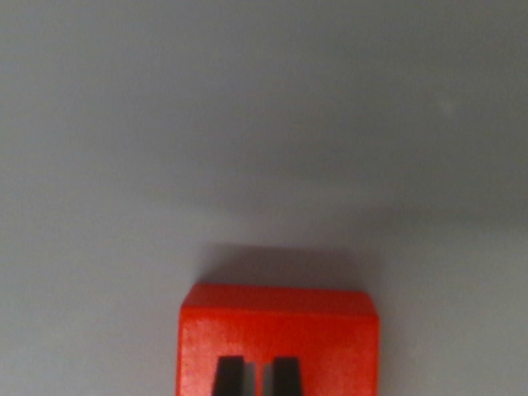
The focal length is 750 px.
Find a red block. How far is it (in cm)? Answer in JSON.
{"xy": [323, 327], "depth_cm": 16.3}
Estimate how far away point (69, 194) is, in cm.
18.6
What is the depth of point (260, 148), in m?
0.18
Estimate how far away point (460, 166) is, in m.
0.18
